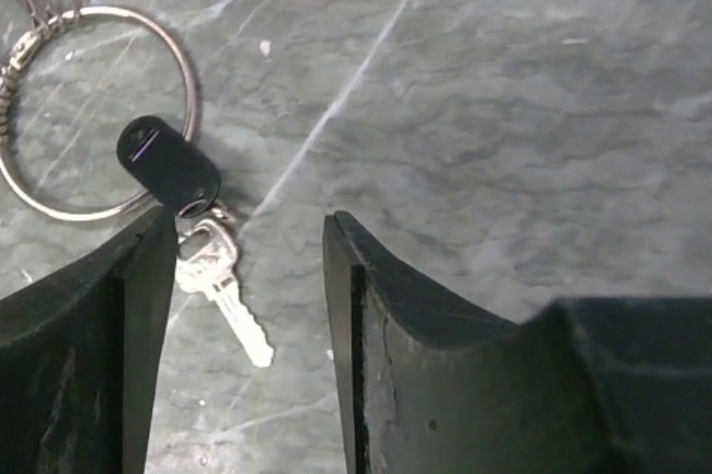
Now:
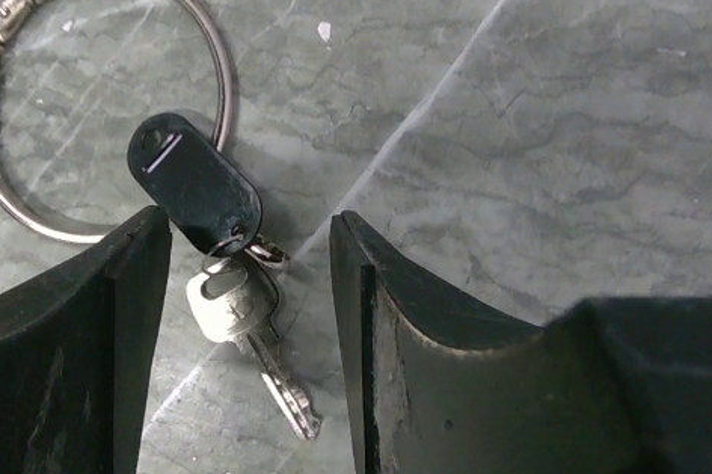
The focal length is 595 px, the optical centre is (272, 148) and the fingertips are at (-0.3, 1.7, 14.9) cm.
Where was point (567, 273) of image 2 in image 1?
[456, 217]
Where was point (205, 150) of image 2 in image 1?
[177, 142]
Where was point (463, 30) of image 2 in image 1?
[368, 40]
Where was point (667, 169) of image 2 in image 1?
[523, 132]
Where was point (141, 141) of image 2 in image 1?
[126, 138]
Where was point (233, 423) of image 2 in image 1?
[204, 359]
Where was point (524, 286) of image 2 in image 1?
[424, 229]
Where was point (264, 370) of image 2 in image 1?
[228, 313]
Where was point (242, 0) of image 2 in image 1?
[202, 29]
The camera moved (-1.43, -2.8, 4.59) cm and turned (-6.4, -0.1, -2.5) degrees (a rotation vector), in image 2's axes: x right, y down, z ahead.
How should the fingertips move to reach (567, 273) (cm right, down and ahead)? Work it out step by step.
Same point in image 1: (456, 217)
Lens distortion: small
With the camera's turn undone = (456, 217) rotated by (6.4, 0.1, 2.5) degrees = (454, 158)
Shift in y = 158 - 273 = -115 px
Pixels from centre = 158 - 148 = 10 px
Depth = (focal length * move down - pixels from centre * move ahead) / shift = (595 * (-2.8) - 10 * 4.59) / (-115) = (-1666 - 45.9) / (-115) = -1711.9 / (-115) = 14.9 cm
Right of the camera = (x - centre x) * depth / focal length = (567 - 272) * 14.9 / 595 = 7.4 cm
Down from the camera = (y - centre y) * depth / focal length = (273 - 148) * 14.9 / 595 = 3.1 cm
From the fingertips = (right, down, depth) - fingertips = (7.4, 3.1, 14.9) - (-0.3, 1.7, 14.9) = (7.7, 1.4, 0.0) cm
Between the fingers? no
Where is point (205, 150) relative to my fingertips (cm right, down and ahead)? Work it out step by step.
Same point in image 1: (177, 142)
Lens distortion: small
With the camera's turn undone = (177, 142) rotated by (6.4, 0.1, 2.5) degrees = (179, 71)
Shift in y = 71 - 150 = -79 px
Pixels from centre = 71 - 148 = -77 px
Depth = (focal length * move down - pixels from centre * move ahead) / shift = (595 * (-2.8) - (-77) * 4.59) / (-79) = (-1666 - (-353.43)) / (-79) = -1312.57 / (-79) = 16.6 cm
Right of the camera = (x - centre x) * depth / focal length = (205 - 272) * 16.6 / 595 = -1.9 cm
Down from the camera = (y - centre y) * depth / focal length = (150 - 148) * 16.6 / 595 = 0.1 cm
From the fingertips = (right, down, depth) - fingertips = (-1.9, 0.1, 16.6) - (-0.3, 1.7, 14.9) = (-1.6, -1.6, 1.7) cm
Between the fingers? no
